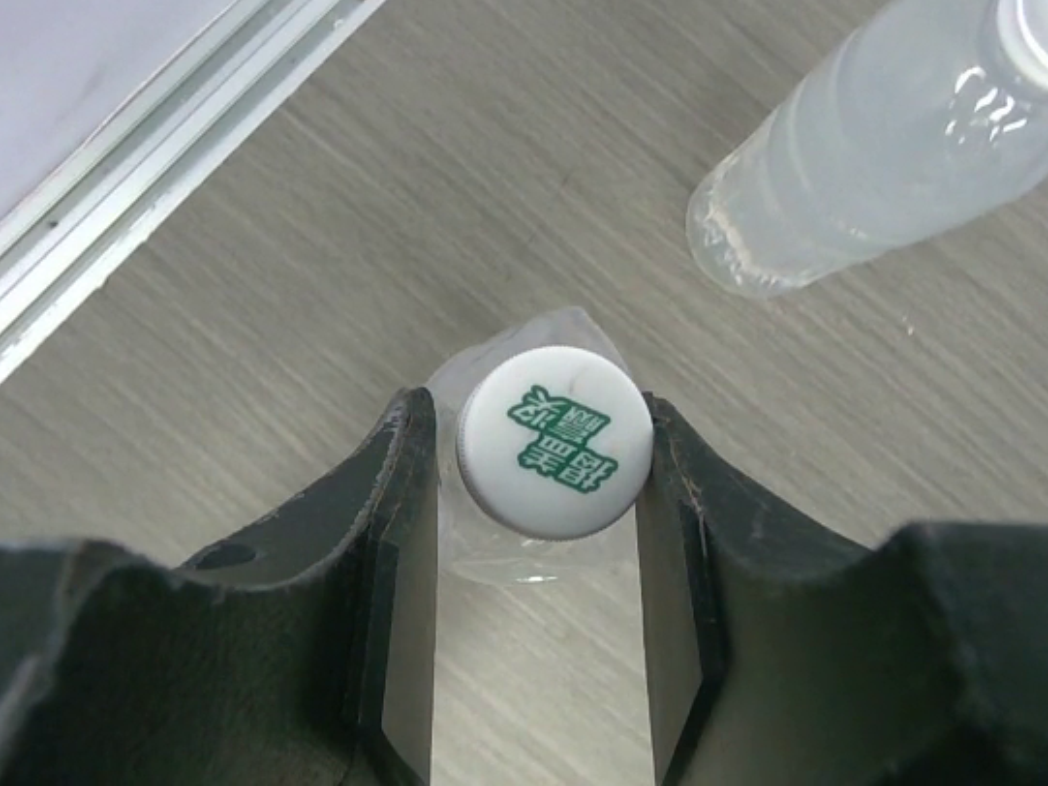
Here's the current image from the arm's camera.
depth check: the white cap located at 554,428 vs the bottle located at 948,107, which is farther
The bottle.

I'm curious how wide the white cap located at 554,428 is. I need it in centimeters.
Roughly 3.0 cm.

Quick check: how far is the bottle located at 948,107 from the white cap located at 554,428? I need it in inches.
Roughly 5.3 in.

